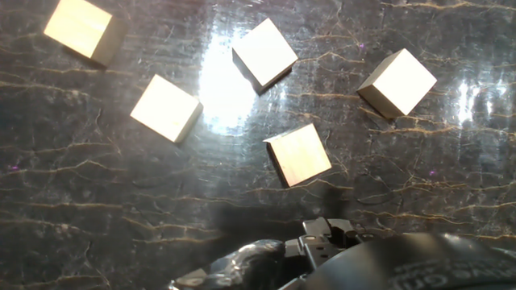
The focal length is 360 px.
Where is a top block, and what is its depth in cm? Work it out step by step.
Pixel: (262, 49)
Edge pixels: (249, 33), (281, 75)
Size in pixels = sqrt((281 - 249)**2 + (75 - 33)**2) = 53 px
True size ~ 5.3 cm
Distance = focal length * true size / size in pixels = 360 * 5.3 / 53 = 36.0 cm
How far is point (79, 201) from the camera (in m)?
0.404
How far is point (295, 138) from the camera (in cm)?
37.2
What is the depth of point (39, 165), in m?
0.400
